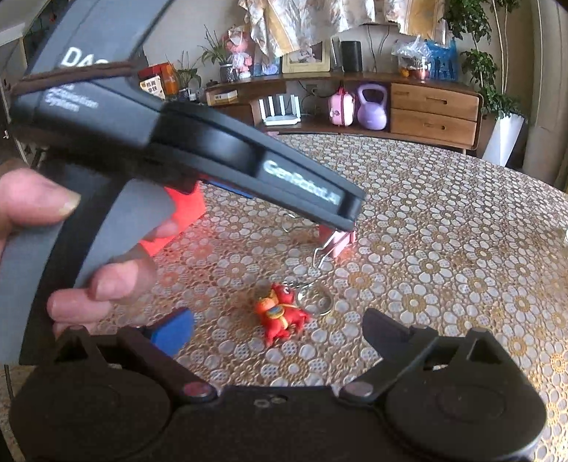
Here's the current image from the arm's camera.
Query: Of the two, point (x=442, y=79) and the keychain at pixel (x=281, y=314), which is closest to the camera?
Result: keychain at pixel (x=281, y=314)
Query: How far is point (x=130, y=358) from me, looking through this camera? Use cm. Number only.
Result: 6.9
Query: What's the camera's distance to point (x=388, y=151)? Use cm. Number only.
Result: 40.4
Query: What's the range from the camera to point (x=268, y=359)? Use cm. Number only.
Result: 16.7
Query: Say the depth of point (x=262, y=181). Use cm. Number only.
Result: 9.0
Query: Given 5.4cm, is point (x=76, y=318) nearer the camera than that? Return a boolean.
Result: False
